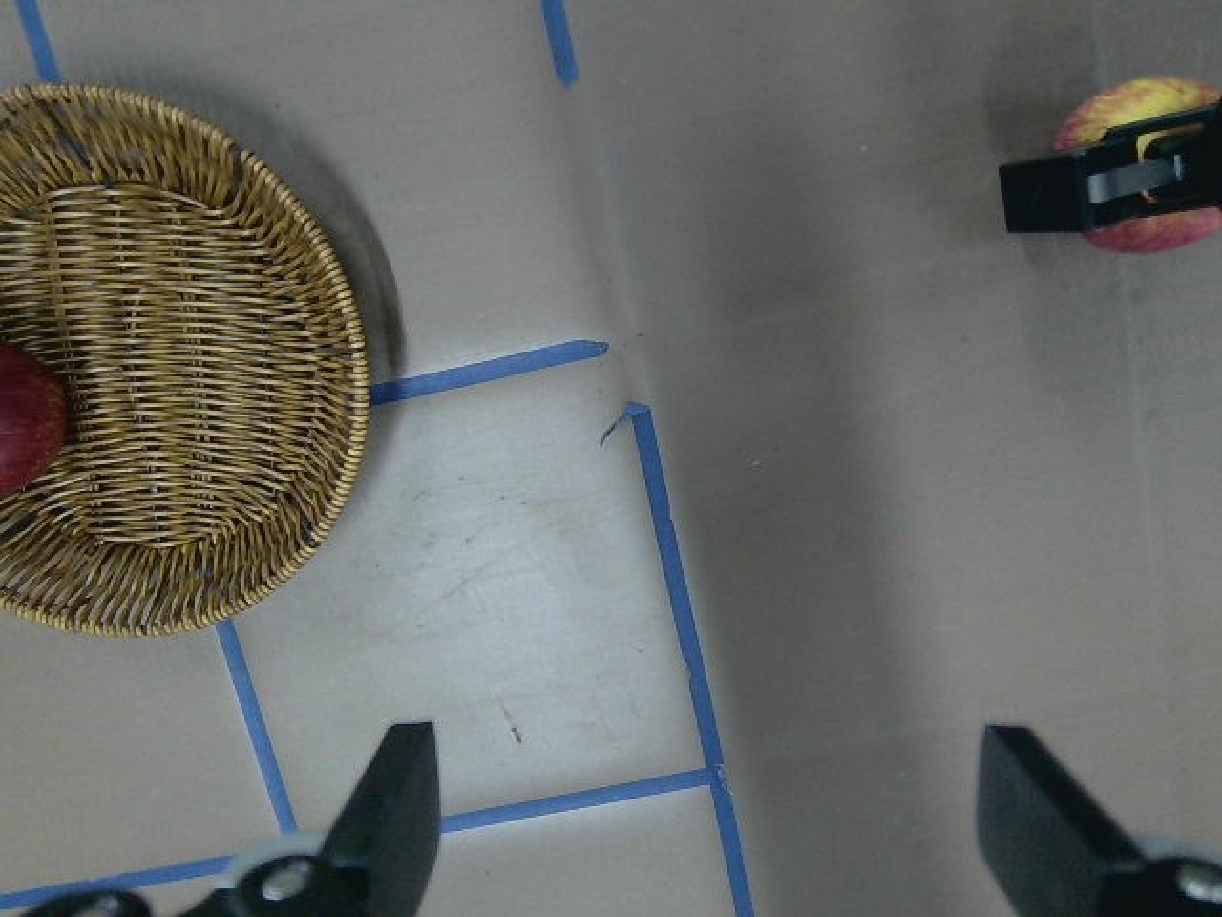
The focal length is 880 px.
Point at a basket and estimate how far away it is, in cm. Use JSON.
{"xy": [180, 291], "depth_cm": 41.0}
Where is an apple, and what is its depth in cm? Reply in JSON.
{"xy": [31, 396], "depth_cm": 38.6}
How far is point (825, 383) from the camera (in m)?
0.425
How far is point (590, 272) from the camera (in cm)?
41.6
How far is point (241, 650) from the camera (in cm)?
45.4
